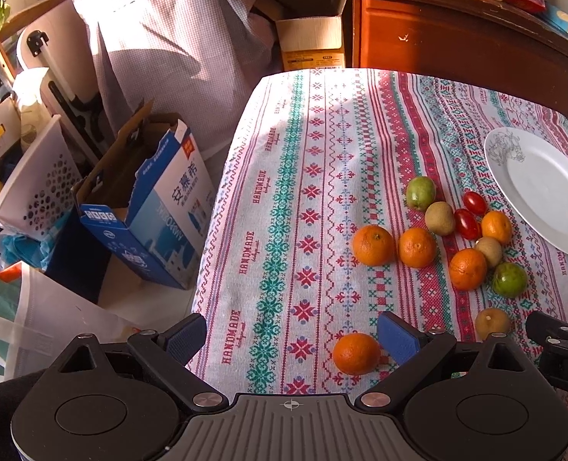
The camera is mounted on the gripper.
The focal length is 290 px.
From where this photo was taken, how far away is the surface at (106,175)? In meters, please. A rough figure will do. Depth: 0.42m.
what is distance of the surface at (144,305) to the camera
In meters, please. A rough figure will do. That's 0.57m.
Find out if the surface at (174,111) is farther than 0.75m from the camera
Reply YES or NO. NO
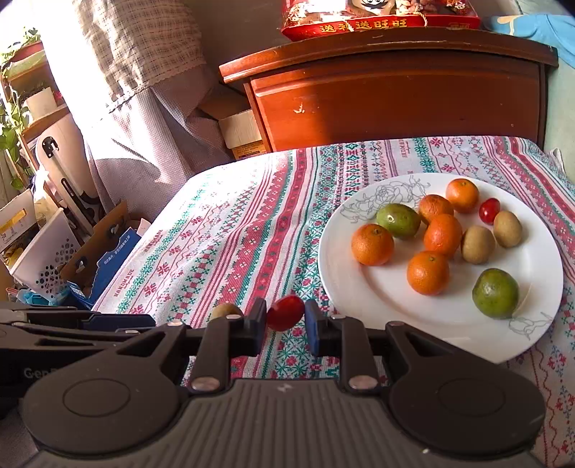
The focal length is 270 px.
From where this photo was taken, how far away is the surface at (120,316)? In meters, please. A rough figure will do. Depth: 0.16m.
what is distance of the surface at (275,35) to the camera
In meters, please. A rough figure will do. That's 0.59m.
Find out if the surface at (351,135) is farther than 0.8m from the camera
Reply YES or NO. NO
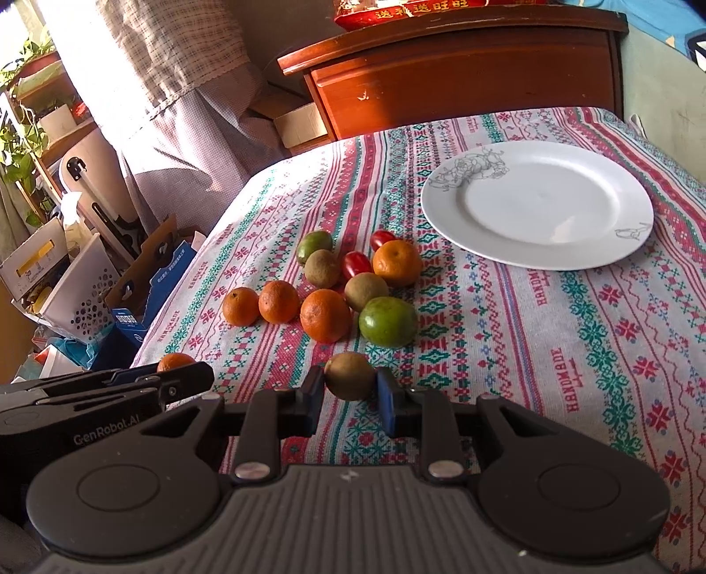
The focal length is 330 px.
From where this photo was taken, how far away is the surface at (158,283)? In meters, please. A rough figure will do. Depth: 0.50m.
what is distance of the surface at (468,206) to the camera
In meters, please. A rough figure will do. That's 0.25m.
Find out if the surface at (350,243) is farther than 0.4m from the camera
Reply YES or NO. NO
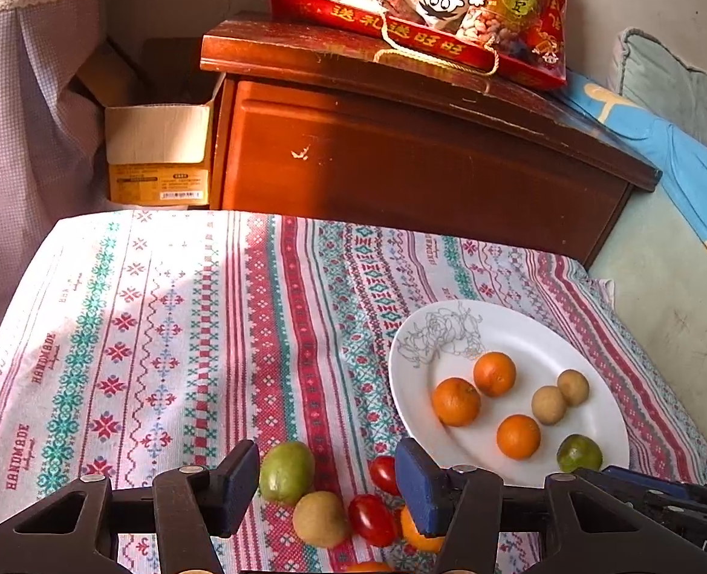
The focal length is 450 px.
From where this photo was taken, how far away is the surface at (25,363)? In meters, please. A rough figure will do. Depth: 0.22m.
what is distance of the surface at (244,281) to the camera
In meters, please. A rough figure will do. That's 0.34m.
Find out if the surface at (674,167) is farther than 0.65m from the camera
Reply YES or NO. NO
